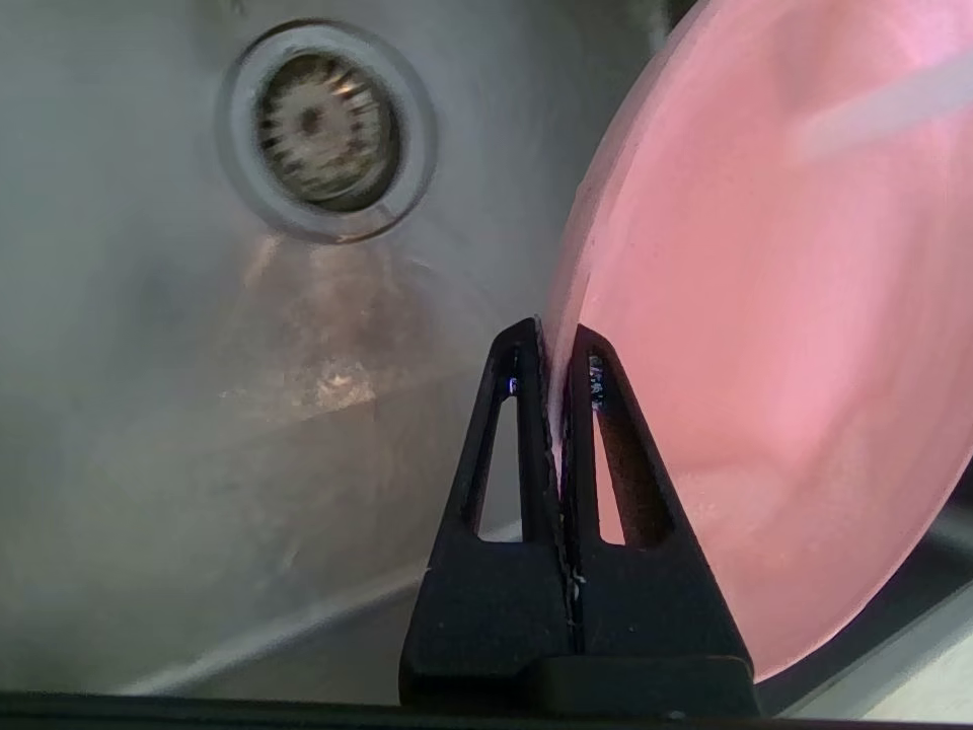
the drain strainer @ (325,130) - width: 8.3 cm
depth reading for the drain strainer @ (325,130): 36.4 cm
